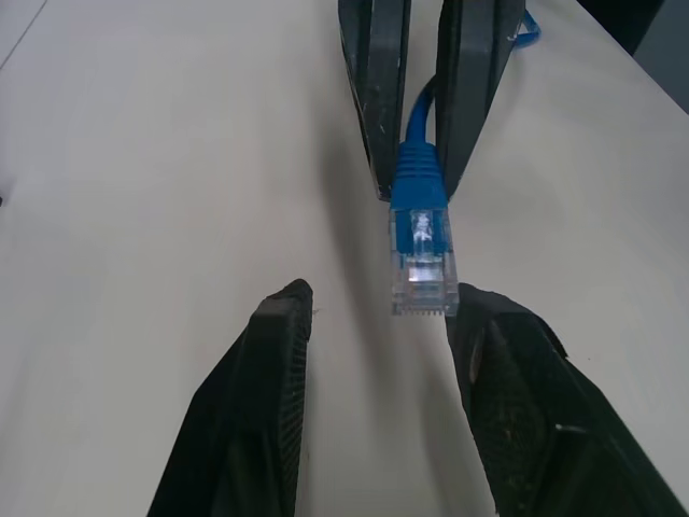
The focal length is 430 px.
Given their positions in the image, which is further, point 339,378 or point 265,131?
point 265,131

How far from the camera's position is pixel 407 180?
0.091 metres

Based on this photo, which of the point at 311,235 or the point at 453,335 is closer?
the point at 453,335

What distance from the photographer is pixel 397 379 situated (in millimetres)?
135

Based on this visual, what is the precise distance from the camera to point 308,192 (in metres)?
0.187

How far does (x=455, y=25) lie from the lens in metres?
0.090

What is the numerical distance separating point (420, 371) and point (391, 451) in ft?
0.086

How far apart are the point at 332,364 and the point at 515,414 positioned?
0.083m

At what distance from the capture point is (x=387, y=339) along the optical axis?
143 millimetres

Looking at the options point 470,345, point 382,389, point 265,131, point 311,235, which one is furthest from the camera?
point 265,131

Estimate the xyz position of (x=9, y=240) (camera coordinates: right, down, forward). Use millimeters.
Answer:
(-165, -10, 206)

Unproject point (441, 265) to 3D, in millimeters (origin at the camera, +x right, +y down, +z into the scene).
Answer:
(18, 1, 80)

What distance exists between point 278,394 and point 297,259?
0.348 feet

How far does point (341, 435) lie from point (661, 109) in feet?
0.632

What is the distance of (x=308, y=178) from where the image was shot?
0.628 feet

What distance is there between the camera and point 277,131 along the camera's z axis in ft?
0.699

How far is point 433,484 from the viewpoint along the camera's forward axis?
0.384 feet

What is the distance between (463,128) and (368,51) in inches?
1.02

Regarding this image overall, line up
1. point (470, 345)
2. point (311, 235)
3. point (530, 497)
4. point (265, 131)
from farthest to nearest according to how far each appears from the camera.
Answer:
1. point (265, 131)
2. point (311, 235)
3. point (470, 345)
4. point (530, 497)

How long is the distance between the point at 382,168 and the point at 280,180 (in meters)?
0.107

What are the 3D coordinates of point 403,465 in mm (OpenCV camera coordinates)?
(17, 59, 121)

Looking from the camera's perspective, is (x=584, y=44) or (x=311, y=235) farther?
(x=584, y=44)

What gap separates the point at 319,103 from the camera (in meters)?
0.220
